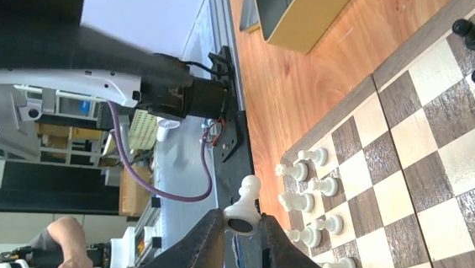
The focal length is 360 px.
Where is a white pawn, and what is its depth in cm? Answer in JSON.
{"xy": [315, 156], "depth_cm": 31.5}
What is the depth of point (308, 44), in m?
0.386
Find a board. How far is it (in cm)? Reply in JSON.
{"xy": [451, 205], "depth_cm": 20.6}
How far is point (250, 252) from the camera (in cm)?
48.3
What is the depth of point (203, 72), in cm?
69.1
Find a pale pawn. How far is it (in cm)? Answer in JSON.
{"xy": [295, 171], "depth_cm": 33.9}
